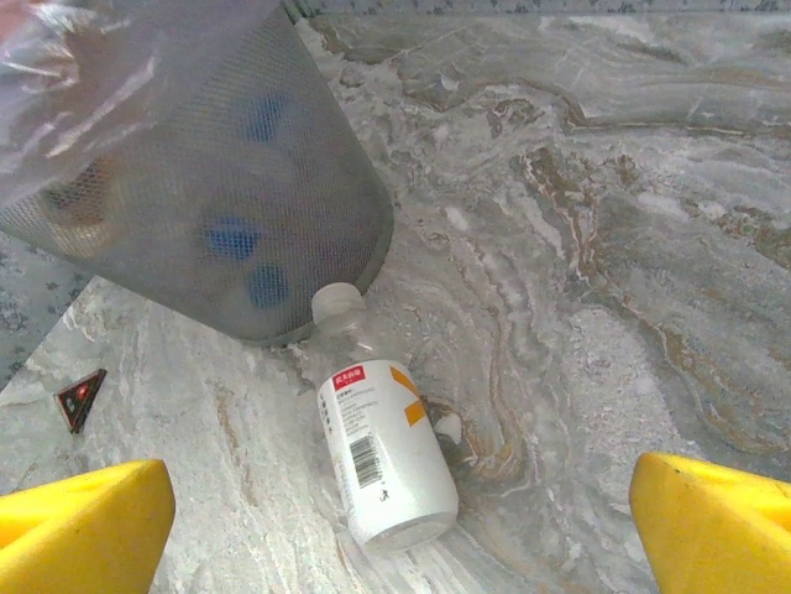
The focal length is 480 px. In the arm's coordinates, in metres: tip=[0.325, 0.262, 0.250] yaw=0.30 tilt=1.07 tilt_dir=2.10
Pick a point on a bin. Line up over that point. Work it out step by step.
Bin: pixel (240, 204)
Where the gripper would land: (565, 565)
Gap right in the image ≈ -0.143 m
Gap up in the image ≈ 0.200 m
Image right, in the arm's axes = (cos(yaw), sin(yaw)) = (cos(0.30), sin(0.30)) = (0.955, 0.296)
Image up, in the arm's axes = (-sin(yaw), cos(yaw)) = (-0.296, 0.955)
Move = gap right × image right + gap up × image up = -0.143 × (0.955, 0.296) + 0.200 × (-0.296, 0.955) = (-0.196, 0.149) m
New position = tip + move = (0.325, 0.262) + (-0.196, 0.149) = (0.129, 0.411) m
Distance to move = √((-0.196)² + 0.149²) = 0.246 m
Lined up before the move (within 0.02 m)? 0.246 ≥ 0.02, so no
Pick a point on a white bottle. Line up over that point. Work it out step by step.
White bottle: pixel (399, 495)
Where the gripper would land: (565, 565)
Gap right in the image ≈ -0.073 m
Gap up in the image ≈ 0.033 m
Image right, in the arm's axes = (cos(yaw), sin(yaw)) = (cos(0.30), sin(0.30)) = (0.955, 0.296)
Image up, in the arm's axes = (-sin(yaw), cos(yaw)) = (-0.296, 0.955)
Move = gap right × image right + gap up × image up = -0.073 × (0.955, 0.296) + 0.033 × (-0.296, 0.955) = (-0.079, 0.010) m
New position = tip + move = (0.325, 0.262) + (-0.079, 0.010) = (0.246, 0.272) m
Distance to move = √((-0.079)² + 0.010²) = 0.080 m
Lined up before the move (within 0.02 m)? 0.080 ≥ 0.02, so no
